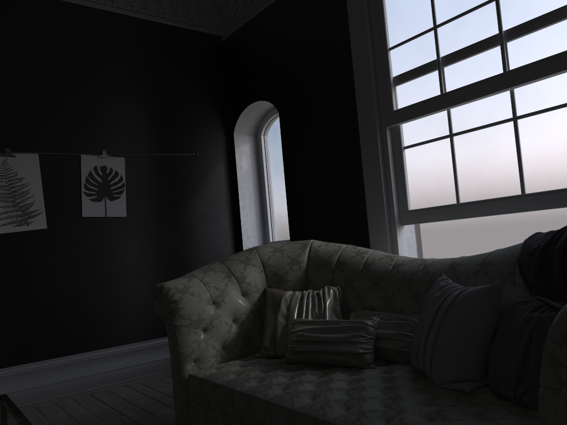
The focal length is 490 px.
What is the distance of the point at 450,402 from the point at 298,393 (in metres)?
0.66

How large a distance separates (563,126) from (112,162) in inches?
145

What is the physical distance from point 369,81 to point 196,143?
222 cm

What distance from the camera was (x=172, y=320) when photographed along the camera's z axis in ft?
9.59

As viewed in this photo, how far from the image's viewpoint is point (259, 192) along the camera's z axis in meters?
5.53

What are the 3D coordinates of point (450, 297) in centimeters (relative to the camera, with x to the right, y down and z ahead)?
(74, 33, 217)

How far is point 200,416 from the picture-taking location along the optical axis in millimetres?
2718

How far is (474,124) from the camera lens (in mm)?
3099

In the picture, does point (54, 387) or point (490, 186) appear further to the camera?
point (54, 387)

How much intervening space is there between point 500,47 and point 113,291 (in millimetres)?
3683

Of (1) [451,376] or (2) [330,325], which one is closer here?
(1) [451,376]

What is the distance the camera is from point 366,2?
144 inches

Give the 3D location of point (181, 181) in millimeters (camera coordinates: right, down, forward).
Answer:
(-1046, -417, 5052)

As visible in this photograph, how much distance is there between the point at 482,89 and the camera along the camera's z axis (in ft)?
9.71

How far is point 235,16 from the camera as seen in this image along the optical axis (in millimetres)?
5198

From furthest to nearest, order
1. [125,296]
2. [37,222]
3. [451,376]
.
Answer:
1. [125,296]
2. [37,222]
3. [451,376]

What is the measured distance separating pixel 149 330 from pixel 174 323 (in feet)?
6.38

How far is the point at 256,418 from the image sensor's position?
7.34 feet

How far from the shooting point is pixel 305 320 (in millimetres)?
2771

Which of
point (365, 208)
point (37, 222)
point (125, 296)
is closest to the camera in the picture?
point (365, 208)

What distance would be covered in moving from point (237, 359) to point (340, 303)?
0.72 metres

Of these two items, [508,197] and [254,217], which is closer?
[508,197]

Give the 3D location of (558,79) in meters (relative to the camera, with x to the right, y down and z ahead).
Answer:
(1.51, -0.78, 2.69)
